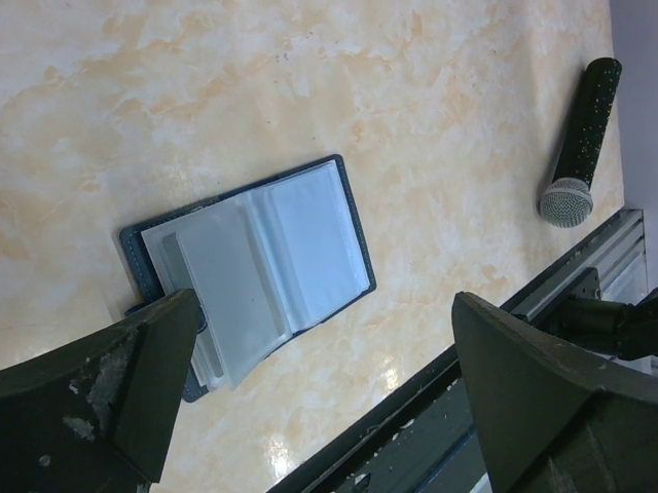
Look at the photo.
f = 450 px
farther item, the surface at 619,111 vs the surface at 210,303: the surface at 619,111
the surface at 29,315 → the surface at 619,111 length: 0.81 meters
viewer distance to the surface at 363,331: 0.34 meters
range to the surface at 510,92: 0.46 meters
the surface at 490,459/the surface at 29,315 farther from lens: the surface at 29,315
